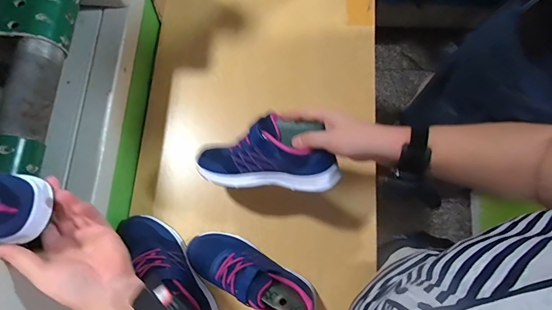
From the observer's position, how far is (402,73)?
1598 mm

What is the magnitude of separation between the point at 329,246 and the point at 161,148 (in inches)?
15.00

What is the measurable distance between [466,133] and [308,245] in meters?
0.338

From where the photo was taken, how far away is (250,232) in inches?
25.02

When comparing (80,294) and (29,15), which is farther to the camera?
(29,15)

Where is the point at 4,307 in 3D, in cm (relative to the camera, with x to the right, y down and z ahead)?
(-29.0, 16.4, 36.0)

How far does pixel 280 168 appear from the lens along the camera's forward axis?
51.4 centimetres

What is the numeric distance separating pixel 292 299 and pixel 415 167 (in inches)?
10.71

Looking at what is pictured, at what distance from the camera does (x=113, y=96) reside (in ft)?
1.872

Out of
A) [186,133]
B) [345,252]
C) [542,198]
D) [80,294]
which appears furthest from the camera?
[186,133]

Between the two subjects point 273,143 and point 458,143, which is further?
point 273,143

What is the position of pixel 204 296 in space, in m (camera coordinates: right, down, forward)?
(-0.124, 0.246, 0.584)

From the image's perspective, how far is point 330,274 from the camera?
0.618m

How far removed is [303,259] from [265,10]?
52.7 cm

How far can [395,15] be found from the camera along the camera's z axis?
148.1 centimetres

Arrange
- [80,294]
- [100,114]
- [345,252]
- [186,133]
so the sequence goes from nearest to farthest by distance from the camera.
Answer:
1. [80,294]
2. [100,114]
3. [345,252]
4. [186,133]

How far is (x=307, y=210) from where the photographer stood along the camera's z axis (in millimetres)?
643

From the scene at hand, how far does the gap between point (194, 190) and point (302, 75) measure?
0.333 meters

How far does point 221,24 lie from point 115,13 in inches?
8.76

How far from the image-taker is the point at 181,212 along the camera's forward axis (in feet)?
2.125

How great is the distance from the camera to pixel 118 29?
1.983ft

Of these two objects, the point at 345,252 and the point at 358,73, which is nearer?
the point at 345,252

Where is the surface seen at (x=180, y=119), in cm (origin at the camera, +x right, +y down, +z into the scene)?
(-19.7, -7.4, 69.7)
